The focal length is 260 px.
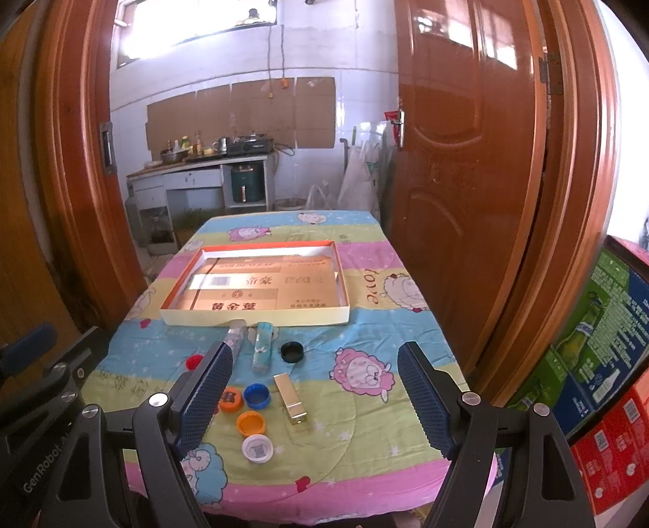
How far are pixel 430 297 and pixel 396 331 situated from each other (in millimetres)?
630

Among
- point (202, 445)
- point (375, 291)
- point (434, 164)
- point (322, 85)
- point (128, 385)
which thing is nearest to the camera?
point (202, 445)

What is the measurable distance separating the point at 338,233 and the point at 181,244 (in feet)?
5.840

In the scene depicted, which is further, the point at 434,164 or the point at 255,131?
the point at 255,131

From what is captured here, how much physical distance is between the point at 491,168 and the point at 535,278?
0.284 m

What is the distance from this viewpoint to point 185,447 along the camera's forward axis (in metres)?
0.057

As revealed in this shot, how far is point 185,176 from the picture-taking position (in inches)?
66.65

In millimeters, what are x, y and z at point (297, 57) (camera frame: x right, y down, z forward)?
(-217, -1783, 1753)

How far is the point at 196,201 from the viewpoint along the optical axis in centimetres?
207.2

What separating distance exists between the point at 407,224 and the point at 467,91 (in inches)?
25.94

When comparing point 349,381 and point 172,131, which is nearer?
point 349,381

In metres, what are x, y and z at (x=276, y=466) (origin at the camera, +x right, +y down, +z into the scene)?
(-0.045, 0.197, 0.198)

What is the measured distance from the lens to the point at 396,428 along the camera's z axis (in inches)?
9.30

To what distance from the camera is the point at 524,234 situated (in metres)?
0.461

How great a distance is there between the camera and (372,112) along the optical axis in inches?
79.77

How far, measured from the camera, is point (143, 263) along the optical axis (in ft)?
6.199

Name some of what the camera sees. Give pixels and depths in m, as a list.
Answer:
- gold box (291,392): 0.264 m
- kitchen counter (206,163): 1.649 m
- teal tube (262,344): 0.336 m
- shallow cardboard tray (253,317): 0.370 m

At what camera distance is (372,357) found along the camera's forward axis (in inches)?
12.97
